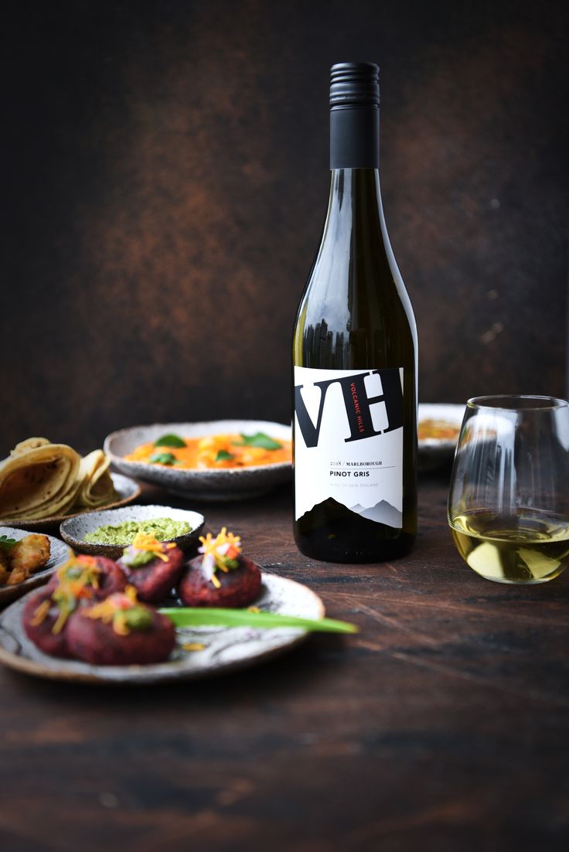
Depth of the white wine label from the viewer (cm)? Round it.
About 84 cm

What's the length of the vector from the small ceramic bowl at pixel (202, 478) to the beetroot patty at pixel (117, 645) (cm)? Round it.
About 35 cm

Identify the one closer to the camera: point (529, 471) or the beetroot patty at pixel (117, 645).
The beetroot patty at pixel (117, 645)

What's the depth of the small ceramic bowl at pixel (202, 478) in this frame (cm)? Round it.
About 101 cm

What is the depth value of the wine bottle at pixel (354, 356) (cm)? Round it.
About 87 cm

